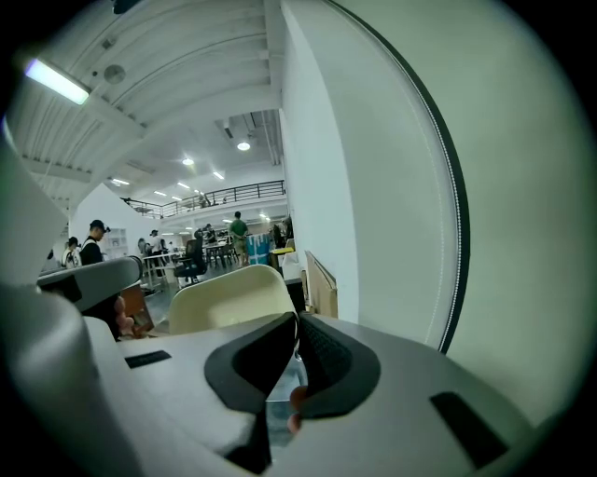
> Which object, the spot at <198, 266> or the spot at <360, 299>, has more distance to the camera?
The spot at <198, 266>.
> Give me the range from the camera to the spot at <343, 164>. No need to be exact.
About 17 centimeters.
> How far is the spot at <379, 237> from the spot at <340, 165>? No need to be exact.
About 12 centimeters.
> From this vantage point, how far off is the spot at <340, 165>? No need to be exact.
About 19 centimeters.
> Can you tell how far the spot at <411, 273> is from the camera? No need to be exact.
About 19 centimeters.
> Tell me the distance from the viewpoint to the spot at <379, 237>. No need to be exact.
About 18 centimeters.
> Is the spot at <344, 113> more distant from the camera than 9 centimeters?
Yes.
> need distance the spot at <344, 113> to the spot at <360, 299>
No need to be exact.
About 28 centimeters.
